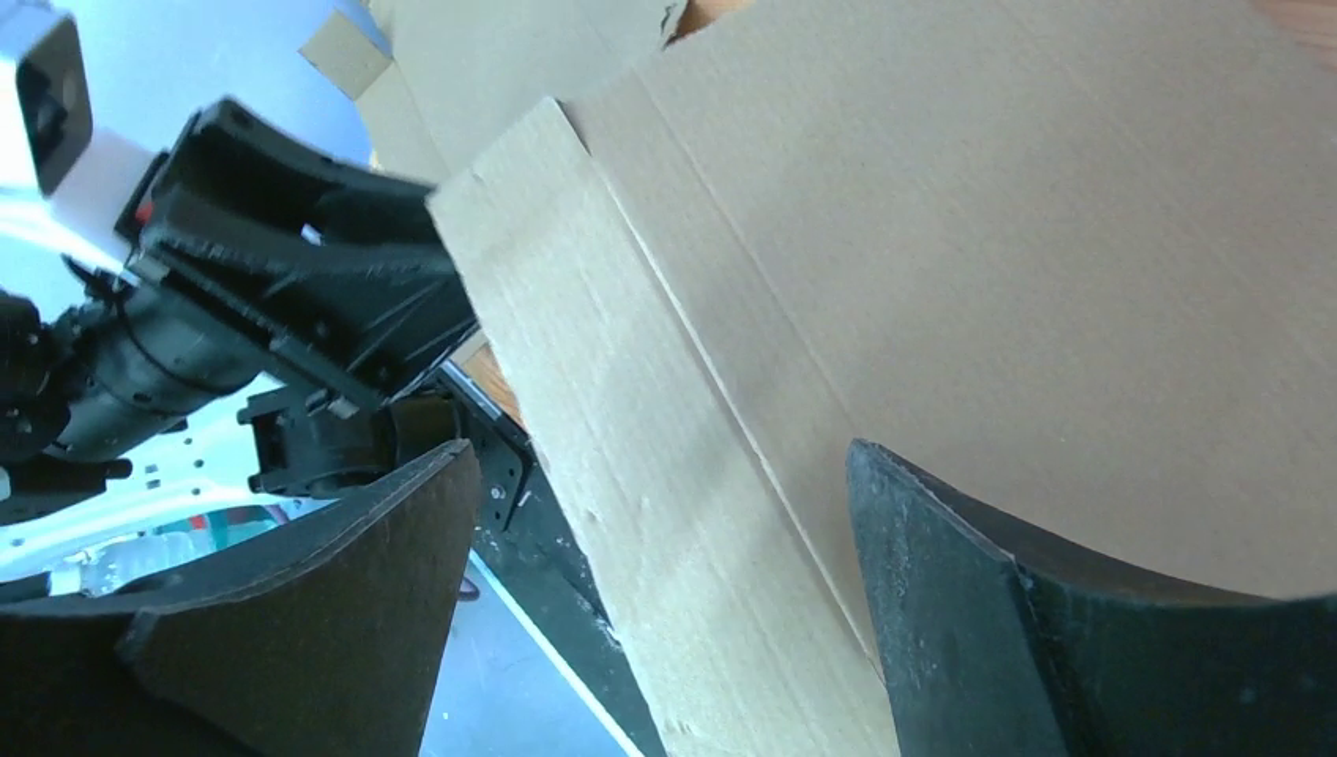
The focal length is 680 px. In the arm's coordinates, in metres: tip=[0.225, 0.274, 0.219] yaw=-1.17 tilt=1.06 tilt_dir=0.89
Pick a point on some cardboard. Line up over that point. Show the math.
Cardboard: at (931, 227)
Going straight down, the gripper lands at: (708, 445)
Offset right in the image ≈ 0.039 m
Offset up in the image ≈ 0.056 m
Image right, in the arm's axes = (cos(yaw), sin(yaw)) = (cos(-1.17), sin(-1.17)) = (0.390, -0.921)
Image up, in the arm's axes = (-sin(yaw), cos(yaw)) = (0.921, 0.390)
Move = offset right × image right + offset up × image up = 0.039 × (0.390, -0.921) + 0.056 × (0.921, 0.390) = (0.067, -0.014) m
Goal = tip + move = (0.225, 0.274) + (0.067, -0.014) = (0.292, 0.260) m
Length of the move = √(0.067² + (-0.014)²) = 0.068 m
Lined up already (within 0.02 m)? 0.068 ≥ 0.02, so no
